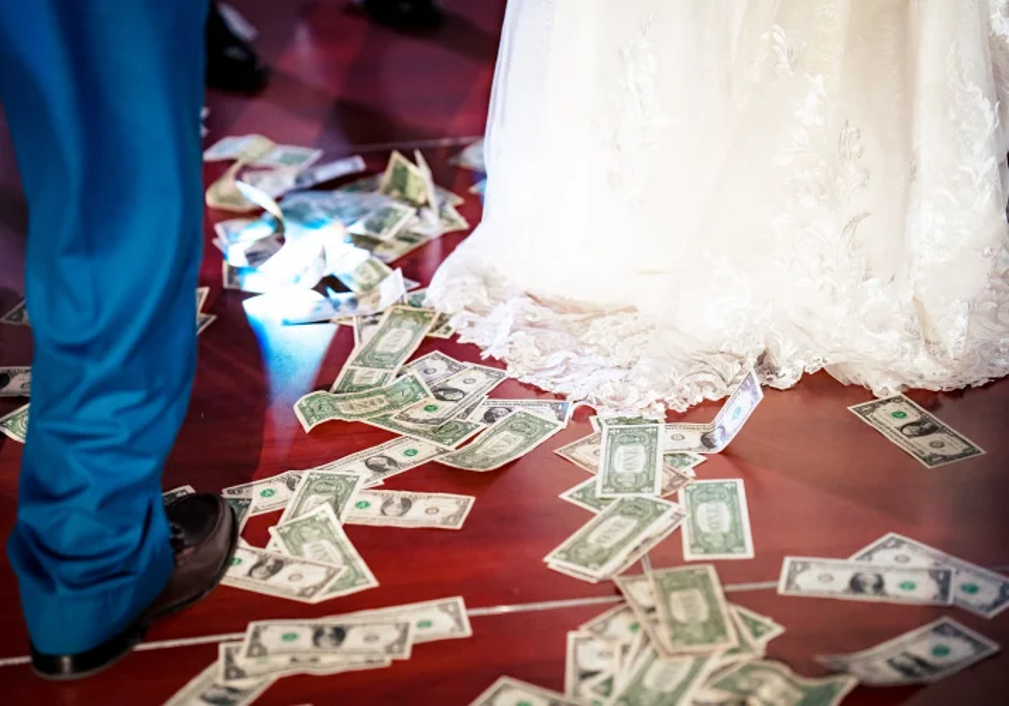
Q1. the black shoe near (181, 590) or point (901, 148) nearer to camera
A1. The black shoe near (181, 590)

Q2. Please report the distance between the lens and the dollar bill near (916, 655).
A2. 1.55 m

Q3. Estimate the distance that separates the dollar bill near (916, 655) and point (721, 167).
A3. 0.59 m

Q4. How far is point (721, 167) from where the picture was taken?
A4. 1.90 m

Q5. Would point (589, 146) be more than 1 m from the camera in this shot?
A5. Yes

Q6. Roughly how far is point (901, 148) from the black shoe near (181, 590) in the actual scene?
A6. 0.87 m

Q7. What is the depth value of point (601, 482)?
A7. 1.79 m

